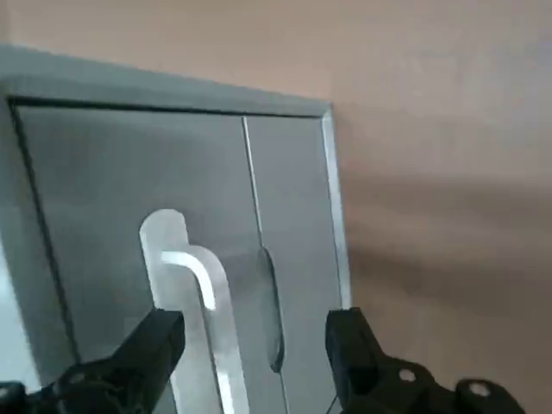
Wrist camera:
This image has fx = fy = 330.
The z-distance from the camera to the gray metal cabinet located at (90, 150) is 5.5 inches.
